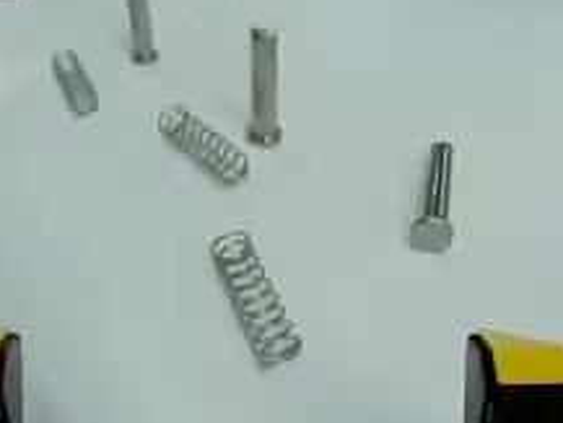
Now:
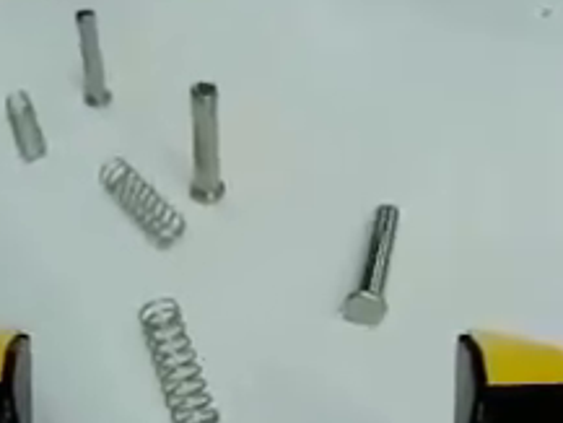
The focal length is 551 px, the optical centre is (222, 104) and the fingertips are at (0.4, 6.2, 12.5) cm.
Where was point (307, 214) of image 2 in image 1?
[364, 154]
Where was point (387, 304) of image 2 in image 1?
[452, 230]
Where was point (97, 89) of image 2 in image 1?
[144, 48]
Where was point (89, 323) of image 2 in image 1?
[153, 264]
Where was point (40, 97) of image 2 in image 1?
[87, 56]
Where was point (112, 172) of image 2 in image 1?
[171, 119]
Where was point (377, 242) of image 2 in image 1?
[435, 175]
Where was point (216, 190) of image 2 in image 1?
[273, 135]
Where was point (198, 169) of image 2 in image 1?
[256, 114]
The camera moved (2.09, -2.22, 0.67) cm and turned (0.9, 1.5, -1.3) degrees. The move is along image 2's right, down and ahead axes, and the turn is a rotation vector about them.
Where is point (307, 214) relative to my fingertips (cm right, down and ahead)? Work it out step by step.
Match in image 1: (364, 154)
Lens distortion: small
With the camera's turn undone = (364, 154) rotated by (-0.9, -1.5, 1.3) degrees = (348, 165)
Disparity in y = 165 - 214 = -49 px
Pixels from centre = 165 - 104 = 61 px
Depth = (focal length * move down - pixels from centre * move ahead) / disparity = (551 * (-2.22) - 61 * 0.67) / (-49) = (-1223.22 - 40.87) / (-49) = -1264.09 / (-49) = 25.8 cm
Right of the camera = (x - centre x) * depth / focal length = (307 - 222) * 25.8 / 551 = 4.0 cm
Down from the camera = (y - centre y) * depth / focal length = (214 - 104) * 25.8 / 551 = 5.2 cm
From the fingertips = (right, down, depth) - fingertips = (4.0, 5.2, 25.8) - (0.4, 6.2, 12.5) = (3.6, -1.0, 13.3) cm
Between the fingers? no
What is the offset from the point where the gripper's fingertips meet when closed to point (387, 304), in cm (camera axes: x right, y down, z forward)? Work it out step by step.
Match in image 1: (452, 230)
Lens distortion: too large to triangulate
Depth by eye: about 21.0 cm
Right of the camera: about 6.8 cm
Down from the camera: about 8.3 cm
From the fingertips = (right, down, depth) - fingertips = (6.8, 8.3, 21.0) - (0.4, 6.2, 12.5) = (6.4, 2.1, 8.5) cm
Between the fingers? no
